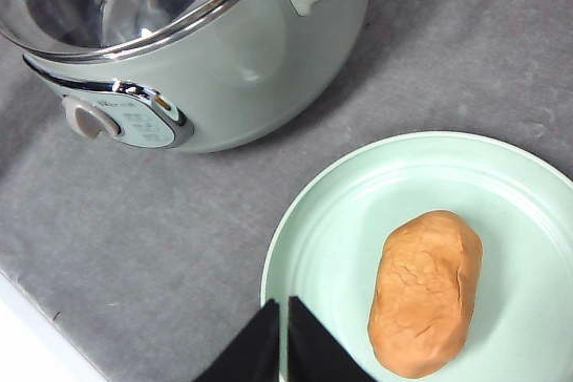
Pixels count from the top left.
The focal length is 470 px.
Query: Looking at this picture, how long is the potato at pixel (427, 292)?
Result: My estimate is 0.090 metres.
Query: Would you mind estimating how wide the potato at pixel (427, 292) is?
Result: Roughly 0.050 metres.
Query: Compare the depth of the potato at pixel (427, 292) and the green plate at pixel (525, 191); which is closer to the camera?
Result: The potato is nearer.
